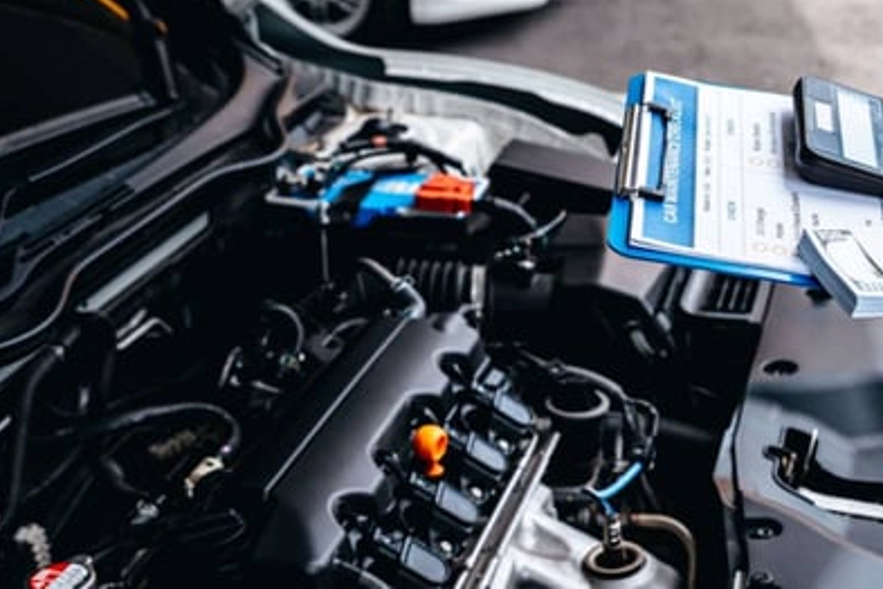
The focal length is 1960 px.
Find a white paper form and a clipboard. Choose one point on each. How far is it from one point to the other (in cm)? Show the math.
White paper form: at (776, 203), depth ≈ 118.8 cm
Clipboard: at (668, 180), depth ≈ 118.9 cm
Offset across the image ≈ 6.7 cm
Depth offset = 118.9 − 118.8 = 0.1 cm
Straight-line distance = √(offset across the image² + depth offset²) = √(6.7² + 0.1²) = 6.7 cm
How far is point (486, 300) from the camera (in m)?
1.48
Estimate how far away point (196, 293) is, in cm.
151.2
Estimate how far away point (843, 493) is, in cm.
132.1
